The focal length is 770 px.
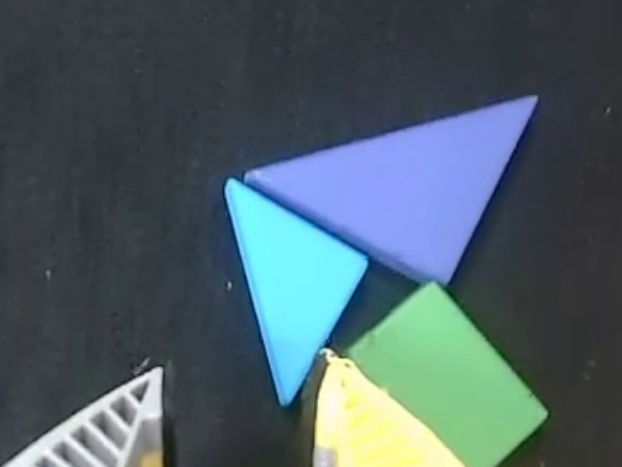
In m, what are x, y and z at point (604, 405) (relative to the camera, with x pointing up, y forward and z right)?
(-0.036, 0.168, 0.060)

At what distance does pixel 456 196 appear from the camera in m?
0.17

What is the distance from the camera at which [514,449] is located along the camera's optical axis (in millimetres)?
162

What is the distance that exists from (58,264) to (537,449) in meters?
0.11

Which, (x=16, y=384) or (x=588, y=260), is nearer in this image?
(x=16, y=384)

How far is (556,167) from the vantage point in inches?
7.10

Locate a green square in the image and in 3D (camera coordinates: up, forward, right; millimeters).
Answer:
[449,379], at (-29, 156, 27)

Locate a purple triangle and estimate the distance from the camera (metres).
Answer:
[403,194], 0.166 metres

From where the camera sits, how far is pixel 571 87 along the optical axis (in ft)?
0.61

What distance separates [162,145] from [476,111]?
0.07m

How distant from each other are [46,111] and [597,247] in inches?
4.87

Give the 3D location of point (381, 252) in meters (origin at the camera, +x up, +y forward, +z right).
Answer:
(-0.004, 0.164, 0.015)

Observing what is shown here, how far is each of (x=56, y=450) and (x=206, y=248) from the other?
6.9 cm

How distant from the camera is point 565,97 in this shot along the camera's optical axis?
0.18 m

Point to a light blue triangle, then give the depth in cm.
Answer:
[291, 275], 16.0 cm

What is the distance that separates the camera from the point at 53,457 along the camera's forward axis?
0.324 feet

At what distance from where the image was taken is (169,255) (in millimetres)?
162

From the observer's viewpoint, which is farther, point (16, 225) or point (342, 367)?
point (16, 225)

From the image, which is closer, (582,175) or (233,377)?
(233,377)

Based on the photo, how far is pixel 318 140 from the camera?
6.86 inches
